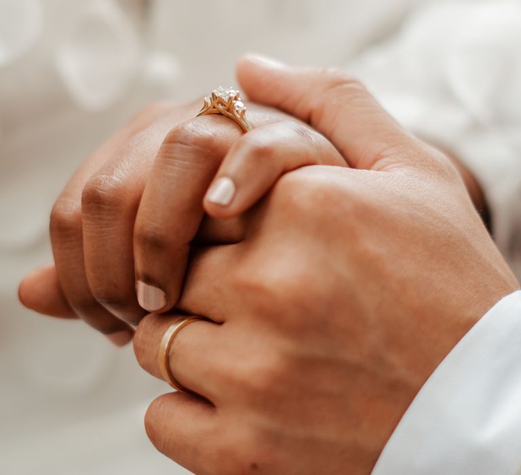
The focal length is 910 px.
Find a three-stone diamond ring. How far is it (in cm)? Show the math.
Pixel: (226, 106)
Edge pixels: (205, 97), (252, 127)
Apparent size = sqrt((252 - 205)^2 + (127 - 97)^2) = 56 px
Physical size ≈ 1.5 cm
Depth = focal length * physical size / apparent size = 910 * 1.5 / 56 = 24.4 cm
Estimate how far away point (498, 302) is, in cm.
23.6
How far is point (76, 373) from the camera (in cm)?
35.4
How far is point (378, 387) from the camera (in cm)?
22.6
